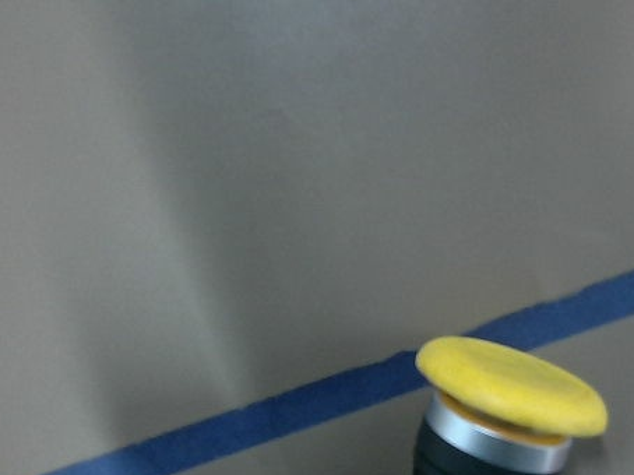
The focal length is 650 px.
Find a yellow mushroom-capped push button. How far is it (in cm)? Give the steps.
Position in the image: (496, 380)
Edge pixels: (417, 355), (607, 418)
Apparent size = sqrt((607 - 417)**2 + (418 - 355)**2) = 200 px
True size ~ 3.7 cm
Depth = focal length * true size / apparent size = 650 * 3.7 / 200 = 12.0 cm
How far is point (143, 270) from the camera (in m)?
0.147
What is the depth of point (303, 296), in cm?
14.8
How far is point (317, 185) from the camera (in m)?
0.146
